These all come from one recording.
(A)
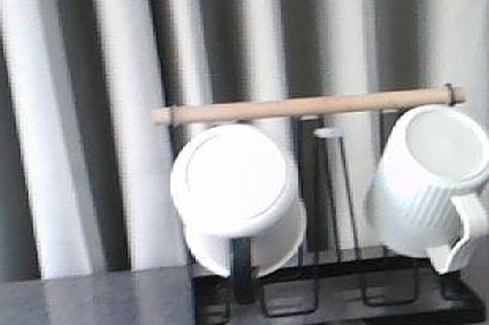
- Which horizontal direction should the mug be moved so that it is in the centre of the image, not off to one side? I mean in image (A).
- Left
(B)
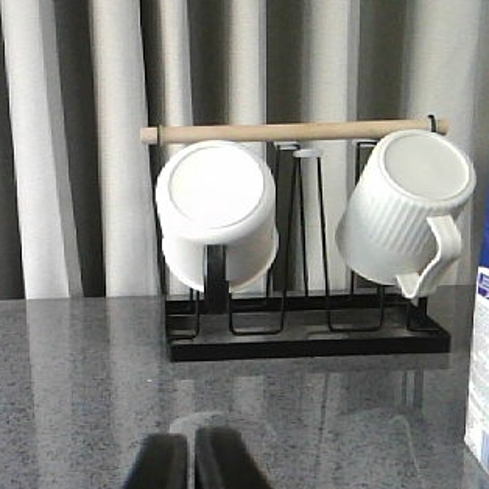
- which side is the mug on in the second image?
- Right
